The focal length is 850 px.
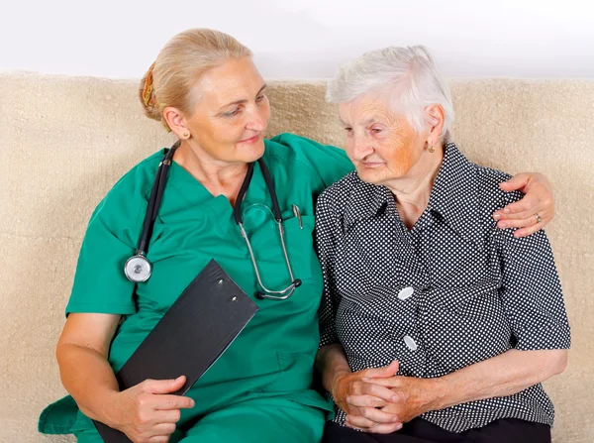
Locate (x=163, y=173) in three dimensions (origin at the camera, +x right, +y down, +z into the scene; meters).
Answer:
(-0.32, -0.11, 2.02)

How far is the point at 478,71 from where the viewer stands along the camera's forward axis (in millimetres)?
2367

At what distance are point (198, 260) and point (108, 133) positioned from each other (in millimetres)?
664

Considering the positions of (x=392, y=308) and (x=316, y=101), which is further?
(x=316, y=101)

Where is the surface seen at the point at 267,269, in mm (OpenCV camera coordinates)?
(-67, 109, 1955)

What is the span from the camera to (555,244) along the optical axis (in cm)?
222

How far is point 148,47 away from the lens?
2562 mm

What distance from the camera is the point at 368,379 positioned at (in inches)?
71.7

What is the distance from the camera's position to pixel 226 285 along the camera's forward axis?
5.68ft

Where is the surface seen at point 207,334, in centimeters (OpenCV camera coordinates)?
(-18, 23, 172)

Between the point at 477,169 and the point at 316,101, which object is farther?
the point at 316,101

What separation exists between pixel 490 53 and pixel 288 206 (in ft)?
2.54

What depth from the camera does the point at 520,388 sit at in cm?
183

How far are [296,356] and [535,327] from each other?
55 centimetres

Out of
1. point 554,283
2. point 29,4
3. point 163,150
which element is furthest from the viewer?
point 29,4

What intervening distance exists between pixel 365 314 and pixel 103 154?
971mm

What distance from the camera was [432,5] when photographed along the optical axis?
2352 mm

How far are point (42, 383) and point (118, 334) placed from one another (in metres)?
0.61

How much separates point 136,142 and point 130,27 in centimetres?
39

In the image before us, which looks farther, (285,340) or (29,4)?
(29,4)

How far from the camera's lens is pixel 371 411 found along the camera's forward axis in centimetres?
180

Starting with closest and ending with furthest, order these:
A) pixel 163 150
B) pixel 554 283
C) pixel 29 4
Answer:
pixel 554 283 < pixel 163 150 < pixel 29 4

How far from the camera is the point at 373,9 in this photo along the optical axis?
239cm
